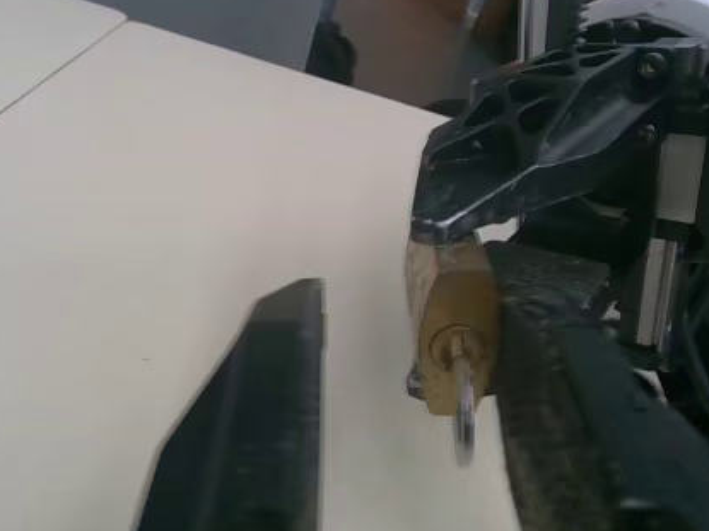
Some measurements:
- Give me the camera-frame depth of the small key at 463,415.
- About 9.2 cm.
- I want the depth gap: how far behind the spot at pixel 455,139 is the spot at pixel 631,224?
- About 4.1 cm.
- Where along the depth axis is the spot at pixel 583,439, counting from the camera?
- About 6.4 cm.
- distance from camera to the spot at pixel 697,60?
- About 13.7 cm.
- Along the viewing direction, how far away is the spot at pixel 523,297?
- About 8.9 cm.
